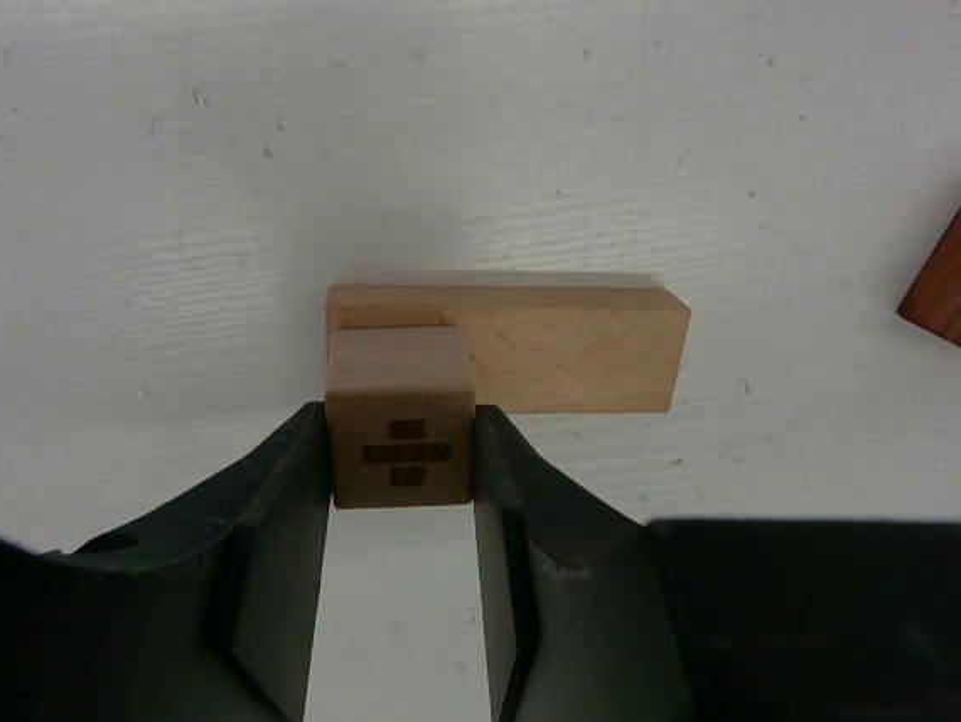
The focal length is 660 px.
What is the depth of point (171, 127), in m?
0.15
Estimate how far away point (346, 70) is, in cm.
14.6
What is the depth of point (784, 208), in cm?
16.8
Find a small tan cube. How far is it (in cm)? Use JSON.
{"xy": [400, 383], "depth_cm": 13.0}
